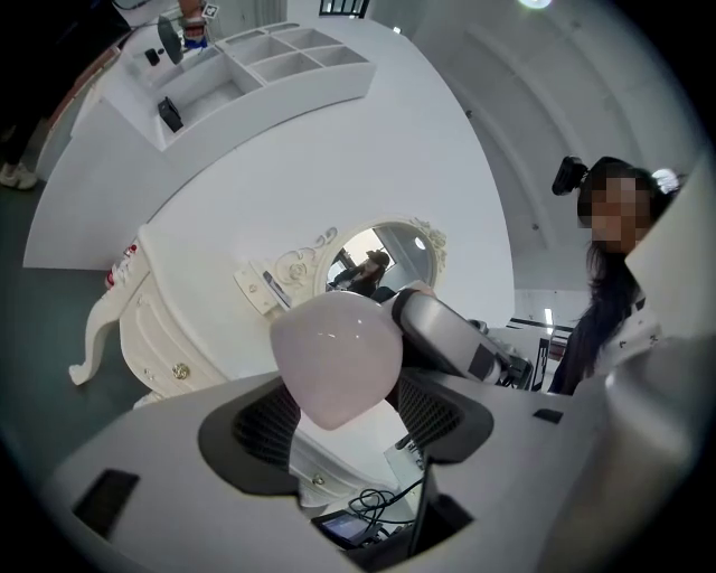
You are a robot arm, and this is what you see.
**What's the depth of point 467,188 in this frame in mm?**
889 mm

**What's the depth of point 250,171 in this frame in mm?**
626 mm

**What's the depth of point 298,301 in this frame in mm?**
639 mm

**What's the depth of point 223,388 in this frame in mm?**
65 mm

